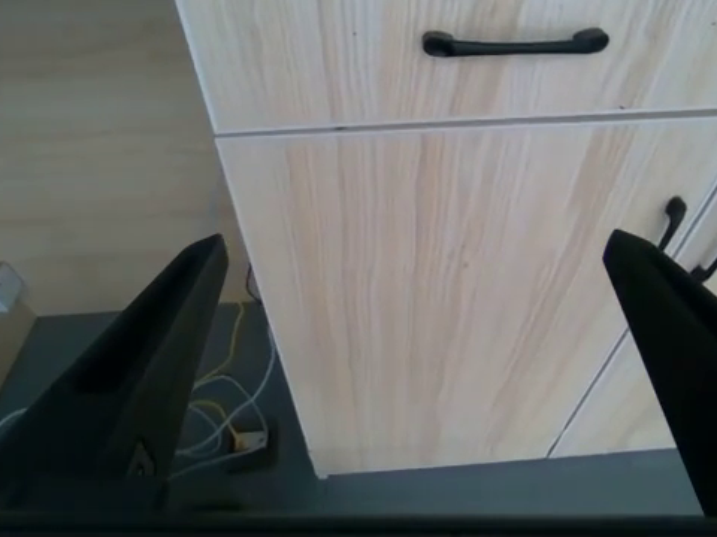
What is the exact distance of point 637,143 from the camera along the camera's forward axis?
458 mm

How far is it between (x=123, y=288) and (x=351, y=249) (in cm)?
90.3

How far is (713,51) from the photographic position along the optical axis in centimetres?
39.7

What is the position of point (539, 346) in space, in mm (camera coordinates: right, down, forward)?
(269, 116, 719)

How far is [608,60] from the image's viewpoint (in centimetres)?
39.0

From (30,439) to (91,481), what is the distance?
0.040ft

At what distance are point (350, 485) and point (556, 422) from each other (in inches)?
16.82

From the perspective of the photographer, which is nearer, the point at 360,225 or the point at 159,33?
the point at 360,225

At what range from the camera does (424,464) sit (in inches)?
39.42

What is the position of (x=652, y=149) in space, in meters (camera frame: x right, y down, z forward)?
(0.287, -0.116, 0.466)

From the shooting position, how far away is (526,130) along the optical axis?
0.430 meters

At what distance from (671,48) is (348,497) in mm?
908

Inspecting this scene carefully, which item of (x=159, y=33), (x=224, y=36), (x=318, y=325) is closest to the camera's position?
(x=224, y=36)

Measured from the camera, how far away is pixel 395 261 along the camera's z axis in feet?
1.767

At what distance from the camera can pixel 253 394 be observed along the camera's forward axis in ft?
3.657

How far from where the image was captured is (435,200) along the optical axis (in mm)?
478

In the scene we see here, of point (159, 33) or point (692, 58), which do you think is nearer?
point (692, 58)
